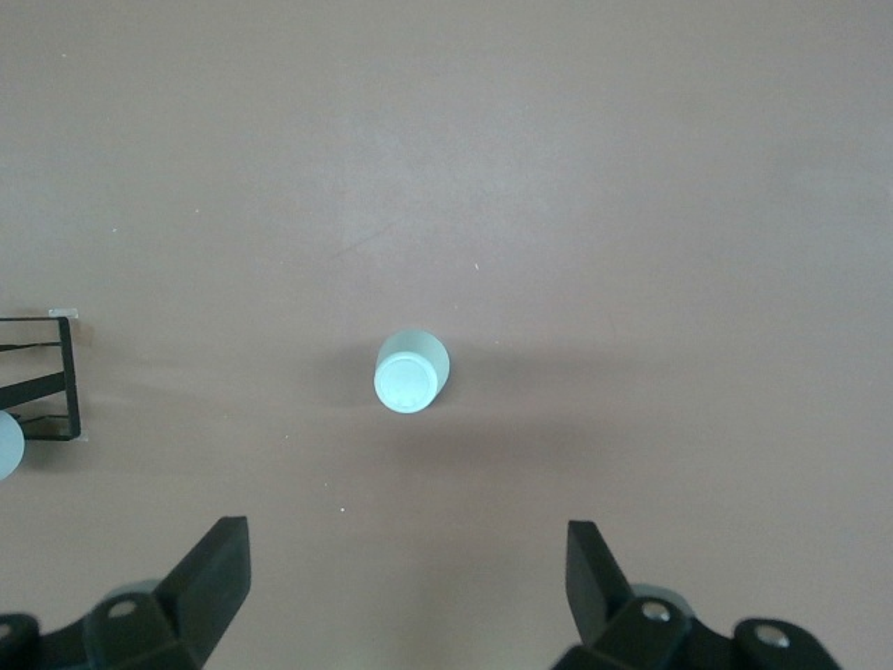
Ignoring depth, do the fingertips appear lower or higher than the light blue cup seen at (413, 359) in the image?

lower

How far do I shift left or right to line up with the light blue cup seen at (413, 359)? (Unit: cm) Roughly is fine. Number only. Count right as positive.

-2

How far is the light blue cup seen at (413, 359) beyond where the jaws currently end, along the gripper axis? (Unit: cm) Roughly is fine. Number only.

31

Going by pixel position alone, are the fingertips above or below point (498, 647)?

above

